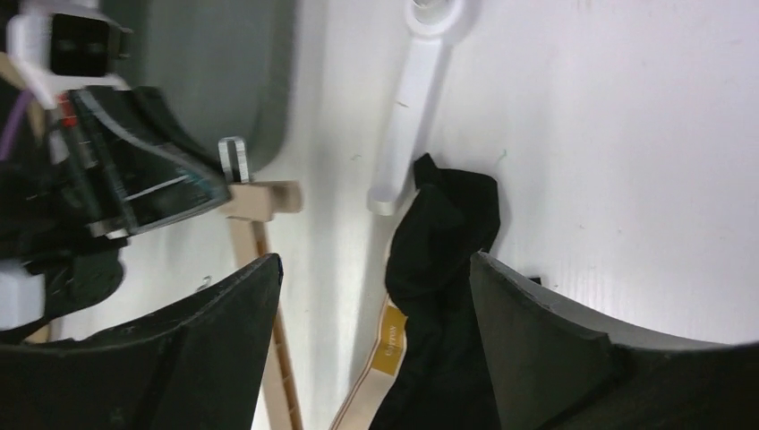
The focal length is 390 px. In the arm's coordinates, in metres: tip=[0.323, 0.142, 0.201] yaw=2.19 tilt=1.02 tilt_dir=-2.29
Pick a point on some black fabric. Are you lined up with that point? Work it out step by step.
Black fabric: pixel (439, 398)
Spot straight below the gripper: (449, 255)
Offset right in the picture ≈ -0.017 m
Offset up in the picture ≈ -0.118 m
Picture right, in the arm's axes = (cos(yaw), sin(yaw)) = (cos(2.19), sin(2.19)) = (-0.580, 0.814)
Picture up, in the arm's axes = (-sin(yaw), cos(yaw)) = (-0.814, -0.580)
Move = offset right * picture right + offset up * picture up = -0.017 * (-0.580, 0.814) + (-0.118) * (-0.814, -0.580) = (0.106, 0.055) m
New position = tip + move = (0.323, 0.142) + (0.106, 0.055) = (0.429, 0.197) m
Length of the move = sqrt(0.106^2 + 0.055^2) = 0.119 m
Lined up (within 0.02 m)? 0.119 >= 0.02, so no
